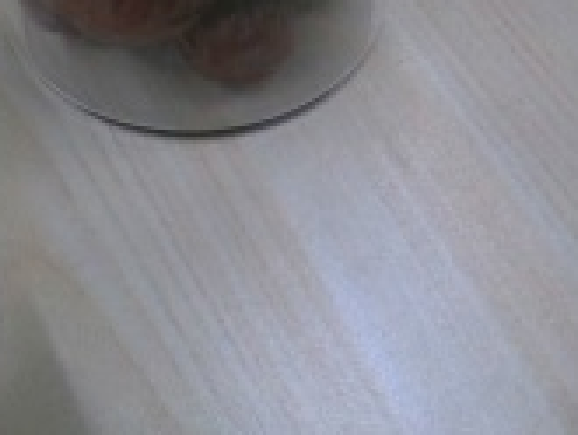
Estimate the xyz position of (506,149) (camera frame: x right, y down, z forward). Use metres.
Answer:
(0.033, -0.010, 0.120)

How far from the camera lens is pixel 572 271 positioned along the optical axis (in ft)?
0.361

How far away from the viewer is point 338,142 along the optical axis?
119mm

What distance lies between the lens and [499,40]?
132 mm

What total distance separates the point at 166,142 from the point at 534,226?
0.056 meters

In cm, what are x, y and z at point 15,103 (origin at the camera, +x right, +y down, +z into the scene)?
(-4.4, -1.8, 12.0)

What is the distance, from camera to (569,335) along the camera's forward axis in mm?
105

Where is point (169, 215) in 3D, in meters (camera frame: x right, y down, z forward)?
(-0.018, 0.000, 0.111)

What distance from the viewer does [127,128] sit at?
0.119 m

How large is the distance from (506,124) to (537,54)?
0.016 m

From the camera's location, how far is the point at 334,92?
12.4cm

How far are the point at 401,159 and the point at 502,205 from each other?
16 mm

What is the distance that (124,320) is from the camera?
0.102 m

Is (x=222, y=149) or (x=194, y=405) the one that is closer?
(x=194, y=405)

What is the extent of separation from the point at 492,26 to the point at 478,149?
2.6cm

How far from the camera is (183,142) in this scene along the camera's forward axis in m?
0.118

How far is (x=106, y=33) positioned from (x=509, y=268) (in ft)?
0.211

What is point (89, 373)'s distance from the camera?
0.098 m
